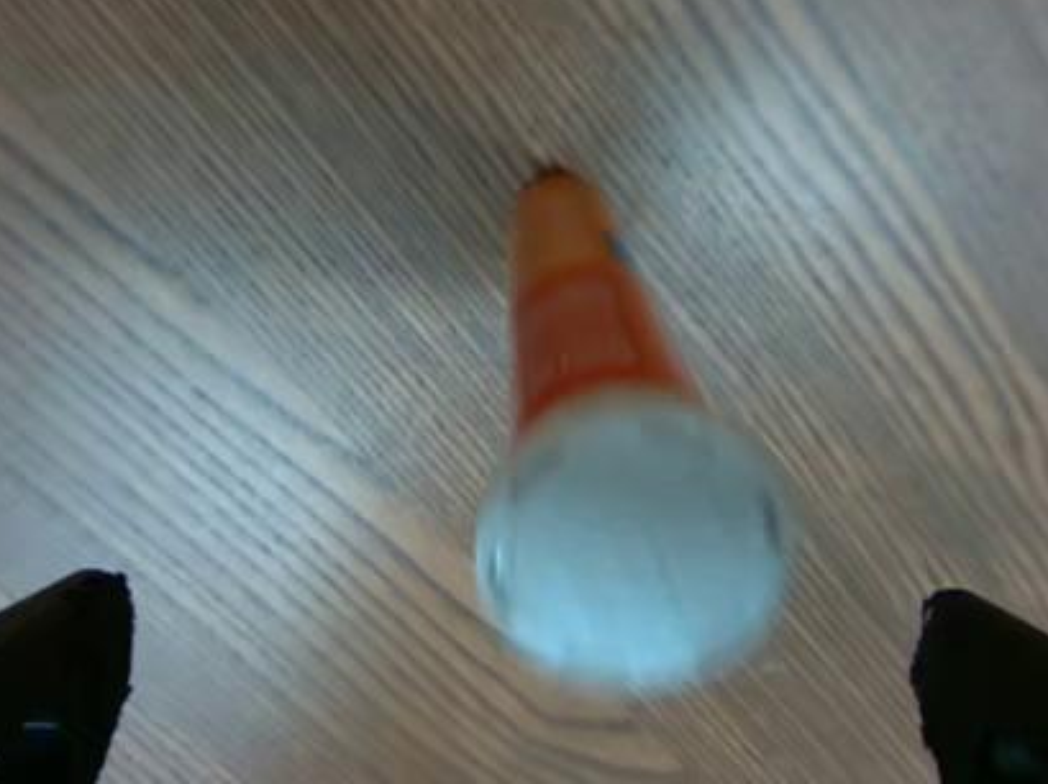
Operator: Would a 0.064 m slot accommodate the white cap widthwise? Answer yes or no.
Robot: Yes
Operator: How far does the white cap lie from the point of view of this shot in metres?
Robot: 0.087
